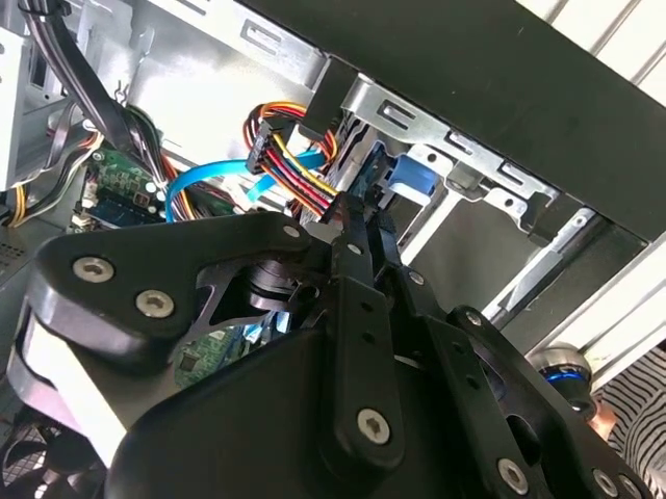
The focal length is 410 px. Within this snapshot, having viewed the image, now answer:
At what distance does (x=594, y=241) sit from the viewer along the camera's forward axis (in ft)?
0.484

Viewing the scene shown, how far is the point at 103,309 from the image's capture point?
0.065 metres

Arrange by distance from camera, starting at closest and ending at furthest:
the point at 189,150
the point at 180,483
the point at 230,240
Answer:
the point at 180,483, the point at 230,240, the point at 189,150

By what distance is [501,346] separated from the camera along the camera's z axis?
111 millimetres

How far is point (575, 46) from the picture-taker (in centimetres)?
11.4

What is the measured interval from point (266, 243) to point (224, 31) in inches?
2.59

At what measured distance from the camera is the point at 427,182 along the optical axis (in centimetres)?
15.2

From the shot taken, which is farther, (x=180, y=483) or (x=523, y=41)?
(x=523, y=41)

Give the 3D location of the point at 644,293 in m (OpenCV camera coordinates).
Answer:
(0.287, 0.042, 0.373)

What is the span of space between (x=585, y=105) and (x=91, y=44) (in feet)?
0.781

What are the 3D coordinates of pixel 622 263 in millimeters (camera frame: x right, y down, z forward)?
(107, 6, 150)

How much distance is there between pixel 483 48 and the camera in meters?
0.115

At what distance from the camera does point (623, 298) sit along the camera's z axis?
1.237ft

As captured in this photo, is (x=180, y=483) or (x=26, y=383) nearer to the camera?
(x=180, y=483)

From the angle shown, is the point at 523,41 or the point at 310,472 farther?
the point at 523,41

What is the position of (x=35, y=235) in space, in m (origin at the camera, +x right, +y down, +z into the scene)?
(-0.235, -0.010, 0.326)

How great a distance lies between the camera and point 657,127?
12.5 centimetres

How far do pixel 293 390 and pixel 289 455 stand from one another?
0.012 m

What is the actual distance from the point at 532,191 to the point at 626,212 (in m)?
0.032

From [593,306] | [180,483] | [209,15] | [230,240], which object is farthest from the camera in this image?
[593,306]

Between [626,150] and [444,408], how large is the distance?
0.349 ft

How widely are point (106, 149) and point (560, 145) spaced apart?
29.3cm

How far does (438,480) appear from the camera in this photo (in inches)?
2.63
